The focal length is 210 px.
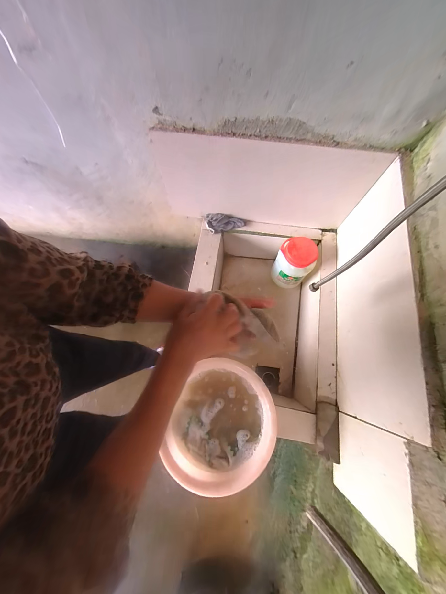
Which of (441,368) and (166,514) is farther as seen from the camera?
(166,514)

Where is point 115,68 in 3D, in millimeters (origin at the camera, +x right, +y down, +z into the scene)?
(-280, -594, 544)

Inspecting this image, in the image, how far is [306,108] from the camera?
2.008 feet

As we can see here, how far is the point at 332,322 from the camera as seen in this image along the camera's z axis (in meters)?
0.85

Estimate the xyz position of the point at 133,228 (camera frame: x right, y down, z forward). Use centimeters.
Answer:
(-52.7, -39.9, 123.1)

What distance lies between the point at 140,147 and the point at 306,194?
2.207 ft

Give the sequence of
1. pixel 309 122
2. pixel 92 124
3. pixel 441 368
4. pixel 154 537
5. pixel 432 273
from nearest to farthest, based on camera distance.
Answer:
pixel 441 368 < pixel 432 273 < pixel 309 122 < pixel 92 124 < pixel 154 537

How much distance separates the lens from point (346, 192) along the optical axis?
0.83 m

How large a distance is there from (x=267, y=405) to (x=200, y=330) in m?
0.51

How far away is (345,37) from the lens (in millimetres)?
498

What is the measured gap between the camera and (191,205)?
3.299 feet

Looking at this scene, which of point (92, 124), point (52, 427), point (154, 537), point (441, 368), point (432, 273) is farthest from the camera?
point (154, 537)

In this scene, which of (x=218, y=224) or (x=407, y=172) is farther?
(x=218, y=224)

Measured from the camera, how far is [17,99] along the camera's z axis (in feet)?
2.12

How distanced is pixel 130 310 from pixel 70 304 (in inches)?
3.11

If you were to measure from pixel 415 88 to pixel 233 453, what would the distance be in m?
1.15

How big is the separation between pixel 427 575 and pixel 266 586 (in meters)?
0.87

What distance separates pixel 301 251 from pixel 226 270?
1.380 feet

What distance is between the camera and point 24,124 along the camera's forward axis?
2.370 feet

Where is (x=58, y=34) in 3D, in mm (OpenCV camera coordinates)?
(-409, -655, 522)

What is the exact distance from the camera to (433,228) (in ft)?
1.75

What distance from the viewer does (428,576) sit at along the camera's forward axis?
0.40m

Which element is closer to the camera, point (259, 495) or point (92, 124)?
point (92, 124)
